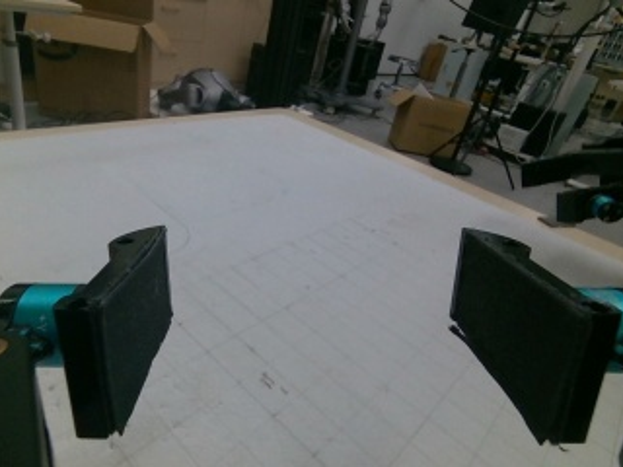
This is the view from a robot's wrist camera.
range to the spot at (4, 125): 175.6 centimeters
the white gridded mat seen at (248, 242) z distance from camera: 30.7 centimeters
sensor-to-spot at (250, 273) distance: 27.4 centimeters
estimated depth of the spot at (32, 193): 29.2 centimeters
the spot at (372, 189) camera depth: 46.1 centimeters
depth reading for the spot at (368, 80): 401.5 centimeters
camera range to the spot at (162, 355): 19.9 centimeters
